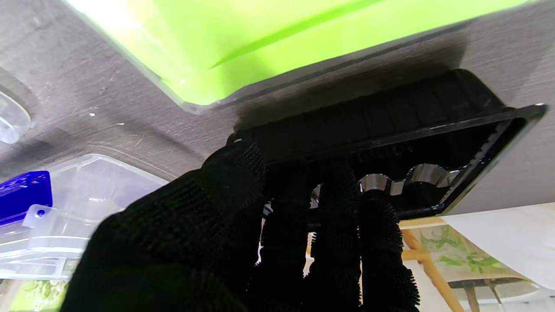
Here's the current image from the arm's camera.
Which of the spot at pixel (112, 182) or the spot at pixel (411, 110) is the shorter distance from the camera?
spot at pixel (411, 110)
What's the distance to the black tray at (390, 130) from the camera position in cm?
9.9
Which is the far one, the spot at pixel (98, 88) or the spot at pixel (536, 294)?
spot at pixel (536, 294)
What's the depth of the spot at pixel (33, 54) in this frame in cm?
9.1
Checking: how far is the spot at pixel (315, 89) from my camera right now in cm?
11.4
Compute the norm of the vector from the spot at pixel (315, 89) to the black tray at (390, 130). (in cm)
3.9
